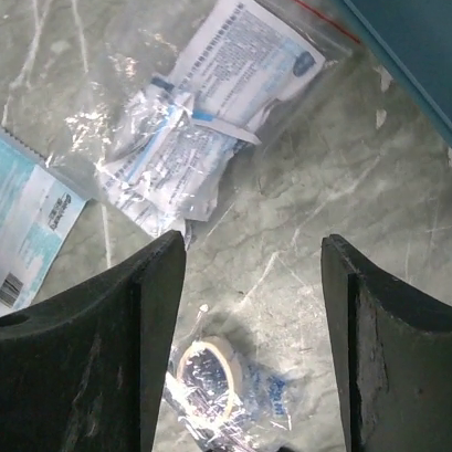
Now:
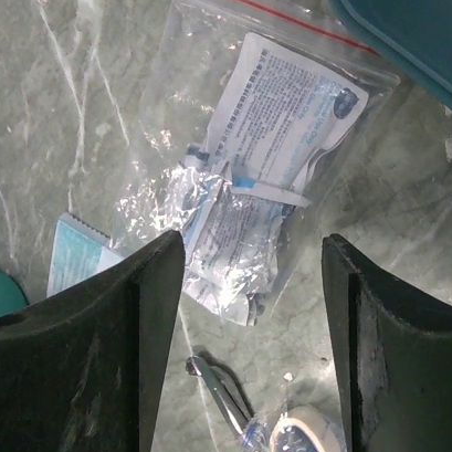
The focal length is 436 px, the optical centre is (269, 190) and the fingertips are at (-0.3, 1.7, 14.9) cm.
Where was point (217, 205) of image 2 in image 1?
[173, 132]
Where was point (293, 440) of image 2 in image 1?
[202, 360]
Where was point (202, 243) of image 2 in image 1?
[153, 166]
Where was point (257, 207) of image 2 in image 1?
[212, 139]
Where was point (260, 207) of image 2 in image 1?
[215, 139]
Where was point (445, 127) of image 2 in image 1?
[379, 100]
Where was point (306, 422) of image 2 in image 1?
[217, 347]
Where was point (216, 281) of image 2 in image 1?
[159, 203]
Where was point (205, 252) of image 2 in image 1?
[153, 175]
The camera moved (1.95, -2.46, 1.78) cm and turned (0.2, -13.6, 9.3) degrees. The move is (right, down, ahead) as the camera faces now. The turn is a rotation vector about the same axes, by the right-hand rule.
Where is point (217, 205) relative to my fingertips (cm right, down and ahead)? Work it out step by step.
Same point in image 1: (173, 132)
Lens distortion: small
With the camera's turn undone = (173, 132) rotated by (-0.2, 13.6, -9.3) degrees = (270, 143)
Parallax in y = 143 − 205 = -62 px
Pixels from centre = 143 − 190 = -47 px
Depth = (focal length × move down − pixels from centre × move ahead) / parallax = (436 × (-2.46) − (-47) × 1.78) / (-62) = (-1072.56 − (-83.66)) / (-62) = -988.9 / (-62) = 15.9 cm
Right of the camera = (x − centre x) × depth / focal length = (217 − 269) × 15.9 / 436 = -1.9 cm
Down from the camera = (y − centre y) × depth / focal length = (205 − 190) × 15.9 / 436 = 0.5 cm
From the fingertips = (right, down, depth) − fingertips = (-1.9, 0.5, 15.9) − (-0.3, 1.7, 14.9) = (-1.6, -1.2, 1.0) cm
If I closed now, would that point be between the fingertips? maybe
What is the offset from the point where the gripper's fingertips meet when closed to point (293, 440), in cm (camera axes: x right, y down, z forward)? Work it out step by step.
Same point in image 1: (202, 360)
Lens distortion: small
With the camera's turn undone = (202, 360) rotated by (-0.2, 13.6, -9.3) degrees = (334, 362)
Parallax in y = 362 − 440 = -78 px
Pixels from centre = 362 − 190 = 172 px
Depth = (focal length × move down − pixels from centre × move ahead) / parallax = (436 × (-2.46) − 172 × 1.78) / (-78) = (-1072.56 − 306.16) / (-78) = -1378.72 / (-78) = 17.7 cm
Right of the camera ≈ 1.0 cm
Down from the camera ≈ 10.3 cm
From the fingertips = (right, down, depth) − fingertips = (1.0, 10.3, 17.7) − (-0.3, 1.7, 14.9) = (1.3, 8.6, 2.8) cm
If I closed now, would that point be between the fingertips? no
